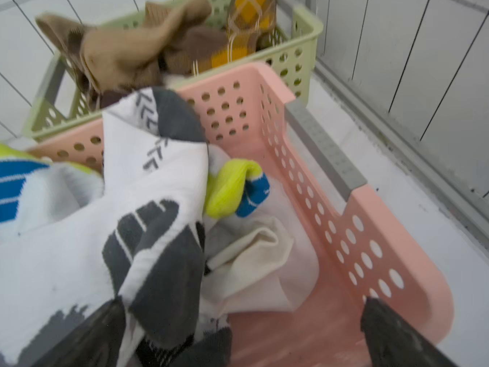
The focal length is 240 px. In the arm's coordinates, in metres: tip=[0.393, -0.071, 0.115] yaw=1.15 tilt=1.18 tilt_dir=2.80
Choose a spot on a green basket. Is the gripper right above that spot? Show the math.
Green basket: pixel (289, 57)
Where the gripper would land: (267, 348)
Error right in the picture ~ 0.041 m
Error up in the picture ~ 0.205 m
Picture right, in the arm's axes = (cos(yaw), sin(yaw)) = (cos(1.15), sin(1.15)) = (0.408, 0.913)
Picture up, in the arm's axes = (-sin(yaw), cos(yaw)) = (-0.913, 0.408)
Move = error right * picture right + error up * picture up = 0.041 * (0.408, 0.913) + 0.205 * (-0.913, 0.408) = (-0.170, 0.121) m
Target = tip + move = (0.393, -0.071) + (-0.170, 0.121) = (0.223, 0.050) m
Distance to move = sqrt((-0.170)**2 + 0.121**2) = 0.209 m
Lined up (within 0.02 m)? 0.209 >= 0.02, so no
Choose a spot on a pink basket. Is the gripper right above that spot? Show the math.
Pink basket: pixel (301, 351)
Where the gripper would land: (267, 348)
Error right in the picture ~ 0.023 m
Error up in the picture ~ -0.002 m
Picture right, in the arm's axes = (cos(yaw), sin(yaw)) = (cos(1.15), sin(1.15)) = (0.408, 0.913)
Picture up, in the arm's axes = (-sin(yaw), cos(yaw)) = (-0.913, 0.408)
Move = error right * picture right + error up * picture up = 0.023 * (0.408, 0.913) + (-0.002) * (-0.913, 0.408) = (0.011, 0.020) m
Target = tip + move = (0.393, -0.071) + (0.011, 0.020) = (0.404, -0.051) m
Distance to move = sqrt(0.011**2 + 0.020**2) = 0.023 m
Lined up (within 0.02 m)? 0.023 >= 0.02, so no
